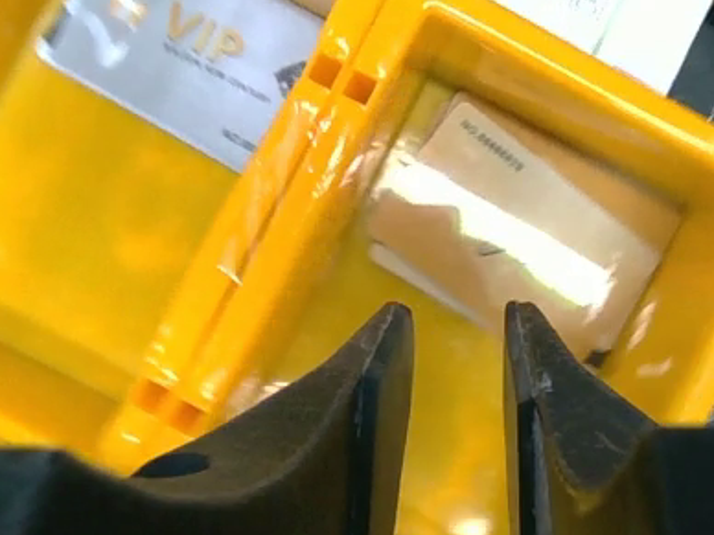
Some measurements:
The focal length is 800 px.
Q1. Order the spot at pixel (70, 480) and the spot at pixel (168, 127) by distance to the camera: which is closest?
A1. The spot at pixel (70, 480) is nearer the lens.

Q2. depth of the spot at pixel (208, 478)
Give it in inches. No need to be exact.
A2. The camera is 3 in from the spot at pixel (208, 478).

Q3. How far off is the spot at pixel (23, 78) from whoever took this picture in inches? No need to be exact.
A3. Roughly 11 in.

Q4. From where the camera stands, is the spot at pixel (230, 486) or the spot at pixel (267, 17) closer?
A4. The spot at pixel (230, 486) is closest.

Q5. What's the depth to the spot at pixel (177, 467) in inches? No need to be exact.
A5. 3 in from the camera.

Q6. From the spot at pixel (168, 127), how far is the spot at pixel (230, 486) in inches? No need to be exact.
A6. About 9 in apart.

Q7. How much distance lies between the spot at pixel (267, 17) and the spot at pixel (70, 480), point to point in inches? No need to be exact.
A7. About 10 in.

